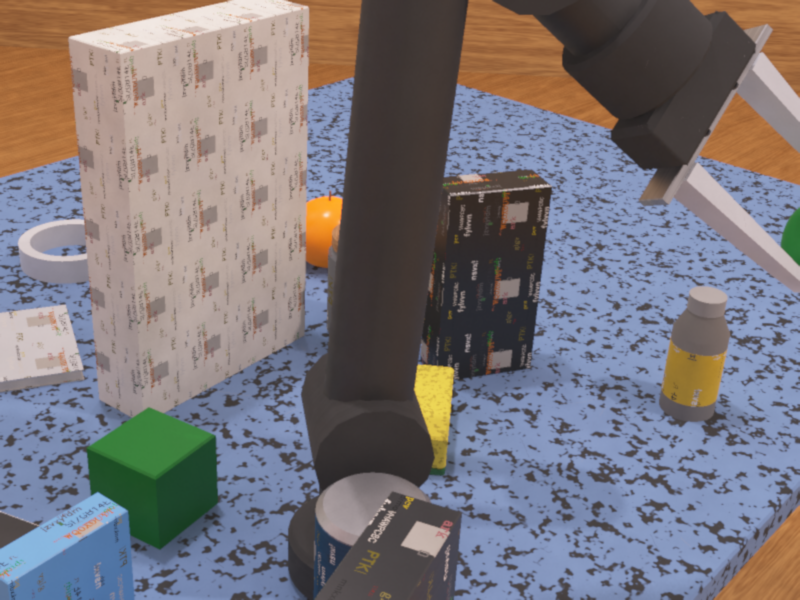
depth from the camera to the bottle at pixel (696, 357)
923 mm
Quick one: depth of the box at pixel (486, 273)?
949 mm
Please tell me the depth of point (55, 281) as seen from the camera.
1109 mm
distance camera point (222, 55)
845 mm
